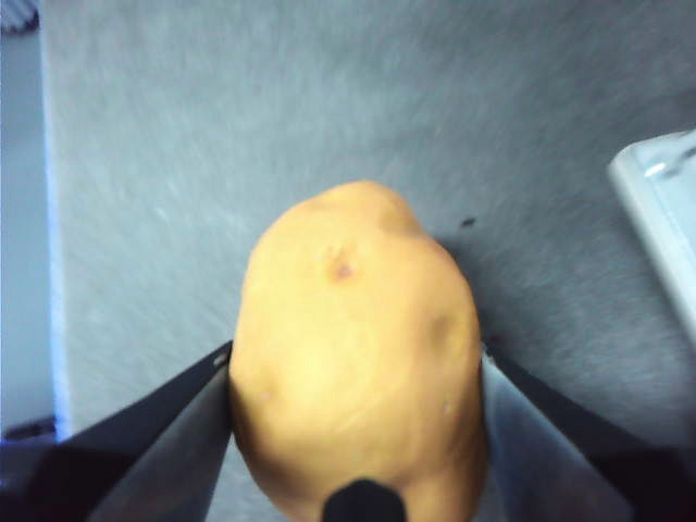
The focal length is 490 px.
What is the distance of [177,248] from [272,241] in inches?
3.26

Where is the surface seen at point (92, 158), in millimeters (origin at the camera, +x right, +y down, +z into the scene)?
(-106, -41, 198)

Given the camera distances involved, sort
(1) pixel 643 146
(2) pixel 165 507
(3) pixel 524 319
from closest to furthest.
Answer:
(2) pixel 165 507 → (1) pixel 643 146 → (3) pixel 524 319

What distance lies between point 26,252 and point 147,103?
0.248 feet

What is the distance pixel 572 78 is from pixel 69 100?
0.206m

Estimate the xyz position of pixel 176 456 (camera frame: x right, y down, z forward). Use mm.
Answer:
(-33, 36, 91)

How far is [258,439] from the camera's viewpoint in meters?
0.098

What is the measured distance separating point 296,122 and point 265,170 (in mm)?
24

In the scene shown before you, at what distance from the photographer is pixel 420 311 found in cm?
9.8

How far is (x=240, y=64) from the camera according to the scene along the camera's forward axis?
8.12 inches

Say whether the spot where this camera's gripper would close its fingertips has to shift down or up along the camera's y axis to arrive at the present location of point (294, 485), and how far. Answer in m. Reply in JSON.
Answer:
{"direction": "down", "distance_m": 0.017}

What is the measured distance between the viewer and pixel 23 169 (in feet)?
0.668

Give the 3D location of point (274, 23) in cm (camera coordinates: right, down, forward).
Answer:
(-3.5, -10.1, 21.2)

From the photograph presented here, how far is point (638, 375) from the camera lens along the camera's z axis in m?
0.153

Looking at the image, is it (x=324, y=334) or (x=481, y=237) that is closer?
(x=324, y=334)

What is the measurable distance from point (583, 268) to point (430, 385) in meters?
0.098

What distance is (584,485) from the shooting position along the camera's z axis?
8.0 centimetres

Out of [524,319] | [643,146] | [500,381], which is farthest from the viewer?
[524,319]

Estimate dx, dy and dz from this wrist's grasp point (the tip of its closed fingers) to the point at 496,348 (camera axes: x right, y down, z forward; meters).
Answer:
(0.046, 0.003, 0.026)

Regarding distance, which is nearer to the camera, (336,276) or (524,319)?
(336,276)

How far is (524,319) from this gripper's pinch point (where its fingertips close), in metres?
0.063

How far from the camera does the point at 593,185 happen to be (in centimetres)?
17.5

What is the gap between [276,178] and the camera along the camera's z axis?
18.7 centimetres

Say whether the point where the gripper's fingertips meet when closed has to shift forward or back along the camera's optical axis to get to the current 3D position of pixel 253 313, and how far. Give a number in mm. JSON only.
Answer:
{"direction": "back", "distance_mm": 28}

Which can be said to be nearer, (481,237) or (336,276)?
(336,276)

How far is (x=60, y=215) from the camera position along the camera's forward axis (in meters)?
0.191

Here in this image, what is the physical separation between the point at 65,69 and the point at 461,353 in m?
0.212
